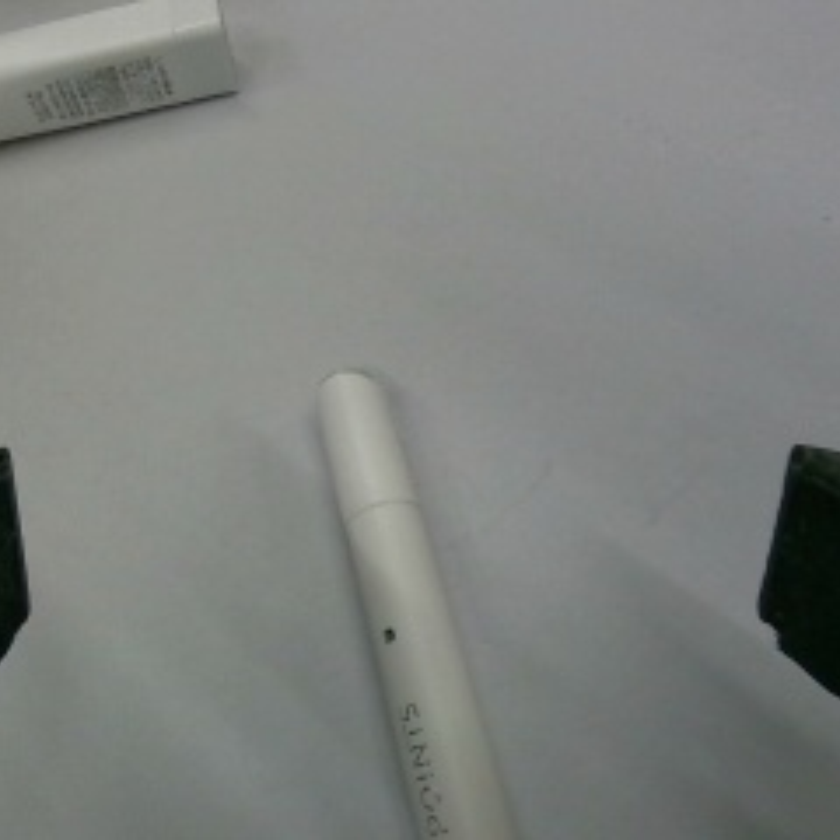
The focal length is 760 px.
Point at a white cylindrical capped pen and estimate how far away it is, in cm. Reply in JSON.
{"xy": [404, 614], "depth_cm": 11.1}
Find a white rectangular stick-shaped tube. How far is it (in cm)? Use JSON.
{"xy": [50, 82], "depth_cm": 18.4}
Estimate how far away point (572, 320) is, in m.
0.146
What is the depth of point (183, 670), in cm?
12.3
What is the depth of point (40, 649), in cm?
12.8
